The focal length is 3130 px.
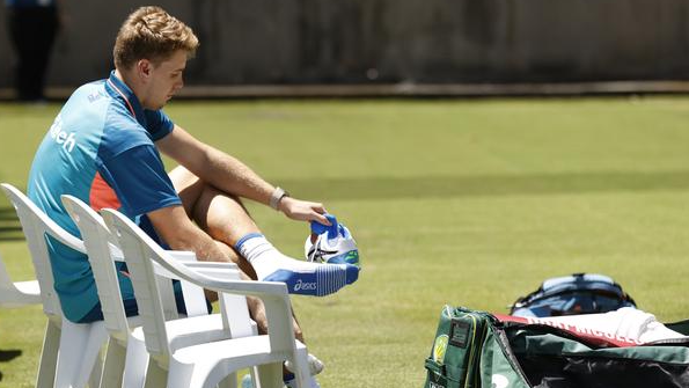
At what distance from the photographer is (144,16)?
34.4 ft

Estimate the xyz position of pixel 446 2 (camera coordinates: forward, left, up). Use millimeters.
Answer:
(48221, -1568, 2939)

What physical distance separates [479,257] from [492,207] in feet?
15.6

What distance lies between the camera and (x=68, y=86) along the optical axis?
4806 cm

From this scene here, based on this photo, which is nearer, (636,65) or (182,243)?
(182,243)

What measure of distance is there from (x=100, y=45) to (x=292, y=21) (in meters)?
3.03

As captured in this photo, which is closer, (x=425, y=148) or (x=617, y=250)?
(x=617, y=250)

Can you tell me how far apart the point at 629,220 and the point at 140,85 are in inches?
468

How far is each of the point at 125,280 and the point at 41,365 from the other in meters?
0.72

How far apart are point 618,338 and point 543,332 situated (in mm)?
672

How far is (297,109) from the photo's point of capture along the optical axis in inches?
1698

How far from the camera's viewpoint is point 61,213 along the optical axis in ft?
34.6

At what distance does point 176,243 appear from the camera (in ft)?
33.6

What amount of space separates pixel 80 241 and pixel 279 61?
38.8 meters

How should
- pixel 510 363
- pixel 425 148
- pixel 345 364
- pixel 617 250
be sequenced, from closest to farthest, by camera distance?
pixel 510 363 < pixel 345 364 < pixel 617 250 < pixel 425 148

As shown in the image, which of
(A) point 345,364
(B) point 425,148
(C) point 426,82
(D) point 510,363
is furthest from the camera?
(C) point 426,82

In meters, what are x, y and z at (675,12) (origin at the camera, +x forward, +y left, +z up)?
(48.66, -5.14, 2.82)

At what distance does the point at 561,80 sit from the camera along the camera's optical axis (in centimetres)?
4878

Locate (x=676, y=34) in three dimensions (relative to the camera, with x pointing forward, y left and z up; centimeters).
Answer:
(4885, -518, 249)

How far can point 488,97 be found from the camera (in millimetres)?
46595

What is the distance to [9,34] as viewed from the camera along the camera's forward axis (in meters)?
47.0

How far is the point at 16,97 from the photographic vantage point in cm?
4563

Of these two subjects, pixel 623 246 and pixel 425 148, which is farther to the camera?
pixel 425 148
